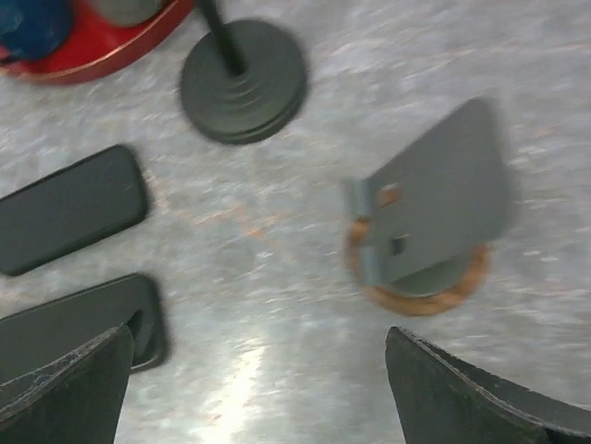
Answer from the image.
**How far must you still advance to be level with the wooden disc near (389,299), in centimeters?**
10.4 centimeters or so.

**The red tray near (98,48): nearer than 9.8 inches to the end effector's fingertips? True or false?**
false

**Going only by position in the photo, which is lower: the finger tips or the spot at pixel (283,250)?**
The finger tips are lower in the photo.

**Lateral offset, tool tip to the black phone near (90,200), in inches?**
It comes to 5.6 inches left.

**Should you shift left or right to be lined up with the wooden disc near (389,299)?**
Right.

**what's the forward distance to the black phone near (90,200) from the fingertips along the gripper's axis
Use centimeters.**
About 21.3 centimeters, forward only.

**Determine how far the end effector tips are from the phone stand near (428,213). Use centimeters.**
12.2 centimeters.

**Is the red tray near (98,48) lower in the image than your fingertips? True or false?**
False.

